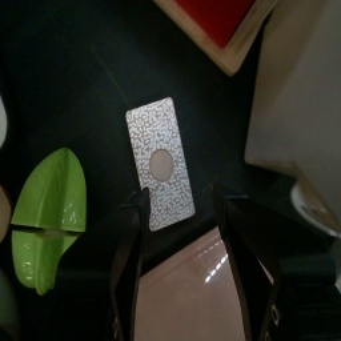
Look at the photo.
The scene depth at the grey-patterned white card at (x=160, y=167) is 6 in.
